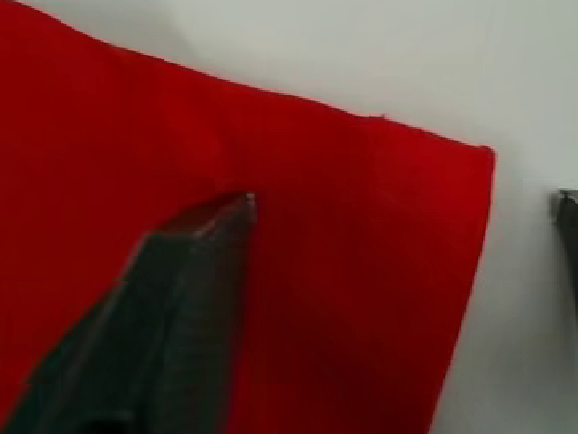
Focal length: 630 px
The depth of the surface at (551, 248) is 94 mm.
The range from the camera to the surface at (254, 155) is 101 mm.
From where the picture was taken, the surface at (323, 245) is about 97 mm away.
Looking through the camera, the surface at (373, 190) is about 93 mm away.
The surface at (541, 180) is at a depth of 94 mm.
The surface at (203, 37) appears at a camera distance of 104 mm.
